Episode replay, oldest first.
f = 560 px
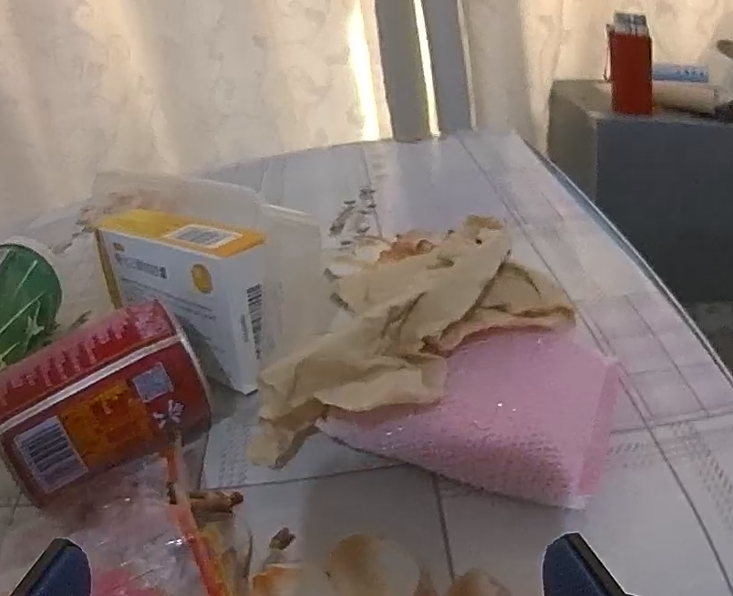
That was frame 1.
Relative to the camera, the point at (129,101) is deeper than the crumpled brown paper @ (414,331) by 34 in.
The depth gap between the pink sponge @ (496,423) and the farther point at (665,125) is 27 in.
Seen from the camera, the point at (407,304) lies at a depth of 8 in.
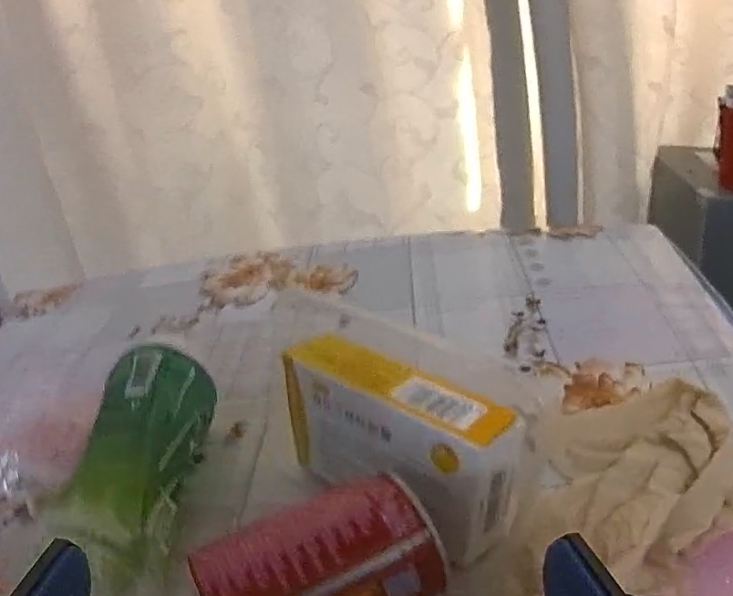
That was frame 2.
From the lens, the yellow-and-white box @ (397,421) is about 9 in away.
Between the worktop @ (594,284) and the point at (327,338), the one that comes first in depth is the point at (327,338).
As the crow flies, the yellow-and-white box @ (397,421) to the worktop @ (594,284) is 11 in.
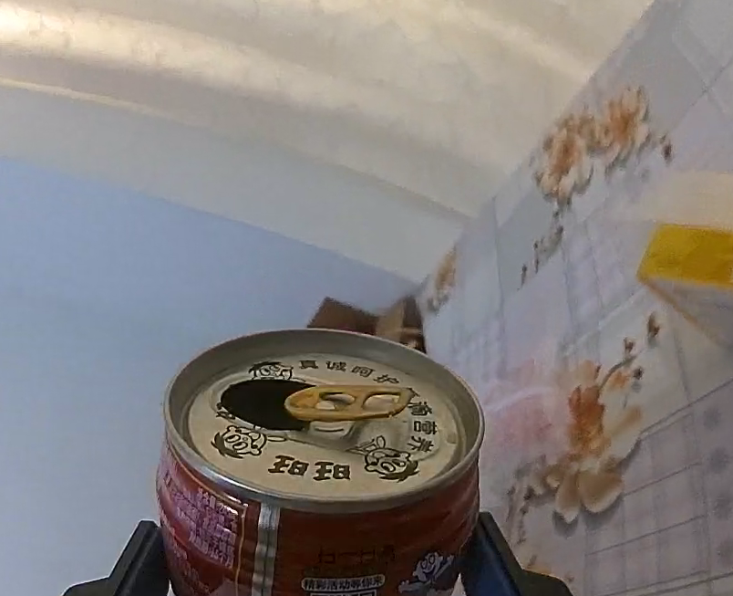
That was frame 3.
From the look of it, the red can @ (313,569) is 3 in from the camera.
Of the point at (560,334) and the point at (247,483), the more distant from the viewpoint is the point at (560,334).
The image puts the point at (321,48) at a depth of 44 in.
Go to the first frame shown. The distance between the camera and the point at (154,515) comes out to 8 in.
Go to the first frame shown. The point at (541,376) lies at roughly 8 in from the camera.
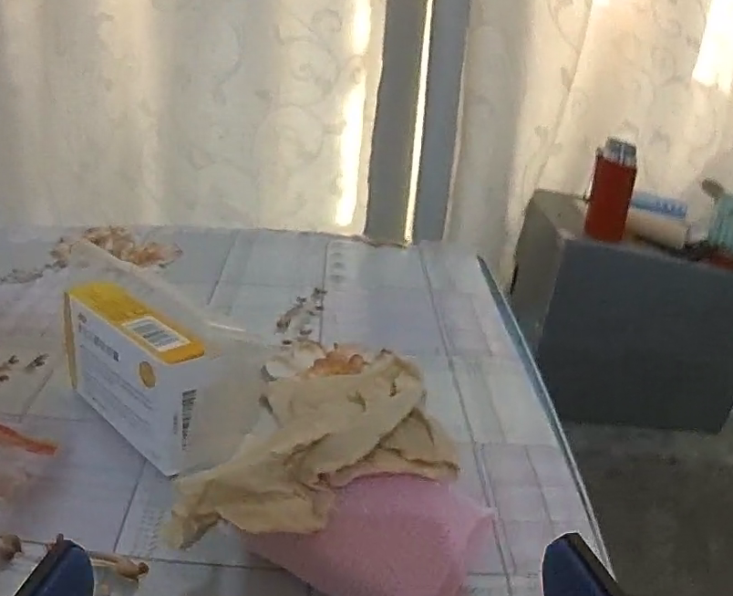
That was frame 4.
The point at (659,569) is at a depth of 31 in.
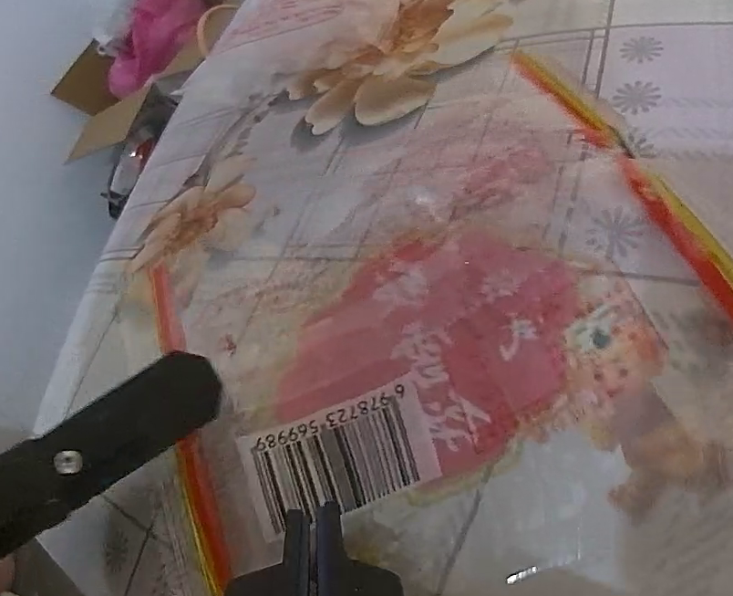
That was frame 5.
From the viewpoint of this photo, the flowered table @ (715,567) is 3 in away.
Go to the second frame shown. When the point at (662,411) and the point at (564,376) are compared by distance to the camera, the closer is the point at (662,411).
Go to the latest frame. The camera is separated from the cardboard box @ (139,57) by 46 in.
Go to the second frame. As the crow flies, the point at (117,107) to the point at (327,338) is 42 in.
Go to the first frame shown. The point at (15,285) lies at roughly 12 in from the camera.
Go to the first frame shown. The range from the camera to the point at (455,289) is 8 in.
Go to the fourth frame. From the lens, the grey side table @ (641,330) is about 40 in away.
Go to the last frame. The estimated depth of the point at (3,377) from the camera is 51 in.
